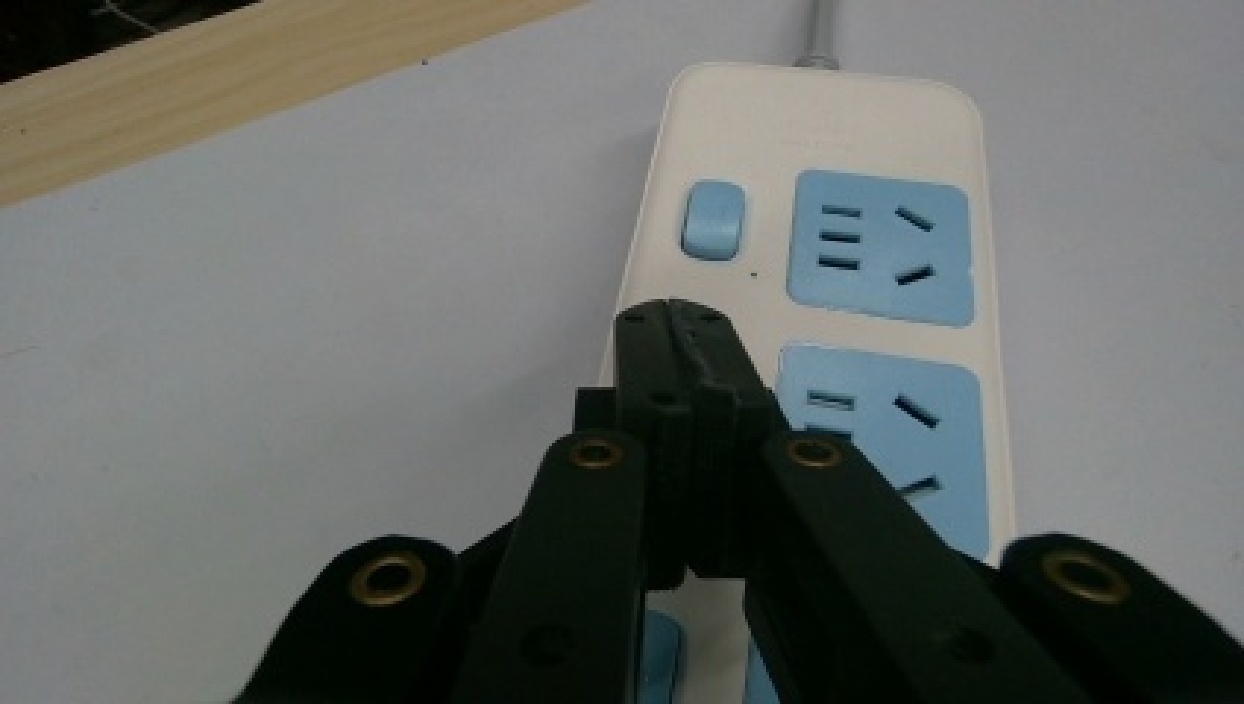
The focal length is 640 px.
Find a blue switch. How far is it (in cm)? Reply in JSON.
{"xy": [714, 218], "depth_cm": 12.9}
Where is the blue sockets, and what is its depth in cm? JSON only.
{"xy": [881, 247], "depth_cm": 12.5}
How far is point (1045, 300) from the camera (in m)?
0.15
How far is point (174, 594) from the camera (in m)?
0.13
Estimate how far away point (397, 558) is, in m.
0.06
